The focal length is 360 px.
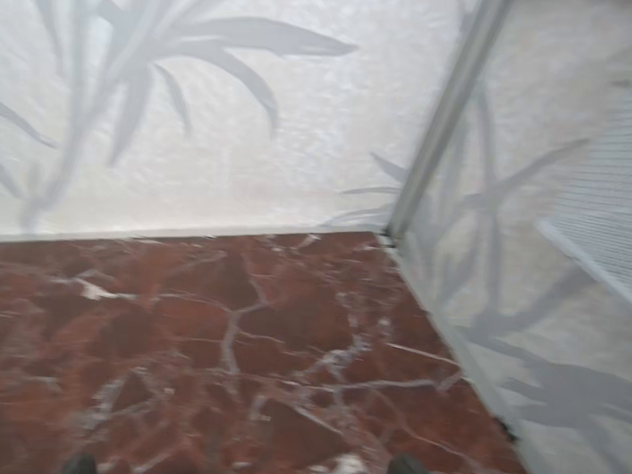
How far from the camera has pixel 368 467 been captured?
34.0 cm

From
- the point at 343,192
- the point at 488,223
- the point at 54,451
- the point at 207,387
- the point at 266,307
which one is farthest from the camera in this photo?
the point at 343,192

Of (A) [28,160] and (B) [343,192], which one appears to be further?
(B) [343,192]

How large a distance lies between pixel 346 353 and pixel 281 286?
0.393 ft

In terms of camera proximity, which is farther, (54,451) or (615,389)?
(615,389)

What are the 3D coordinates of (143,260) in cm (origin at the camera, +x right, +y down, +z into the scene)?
(-24.1, 3.0, 46.3)

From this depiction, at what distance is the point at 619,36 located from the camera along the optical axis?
415mm

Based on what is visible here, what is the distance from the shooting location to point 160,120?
0.459 m

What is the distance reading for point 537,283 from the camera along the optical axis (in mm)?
477

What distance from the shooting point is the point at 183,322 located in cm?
40.5

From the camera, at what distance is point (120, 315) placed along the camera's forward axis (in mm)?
387

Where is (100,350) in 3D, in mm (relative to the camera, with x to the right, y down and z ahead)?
(-236, 117, 348)

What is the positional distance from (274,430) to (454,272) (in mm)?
363

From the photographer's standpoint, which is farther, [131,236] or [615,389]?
[131,236]

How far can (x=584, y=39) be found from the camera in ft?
1.444

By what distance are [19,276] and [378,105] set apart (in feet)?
1.759

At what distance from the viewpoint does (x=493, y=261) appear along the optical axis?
52.9 cm

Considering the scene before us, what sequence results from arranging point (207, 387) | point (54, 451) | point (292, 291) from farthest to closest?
point (292, 291)
point (207, 387)
point (54, 451)

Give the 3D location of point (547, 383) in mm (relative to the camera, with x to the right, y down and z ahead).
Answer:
(251, 157, 463)

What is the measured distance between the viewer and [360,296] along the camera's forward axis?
510 mm

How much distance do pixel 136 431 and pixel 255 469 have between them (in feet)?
0.381

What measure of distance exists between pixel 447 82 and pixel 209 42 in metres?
0.333

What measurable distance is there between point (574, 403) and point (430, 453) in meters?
0.172
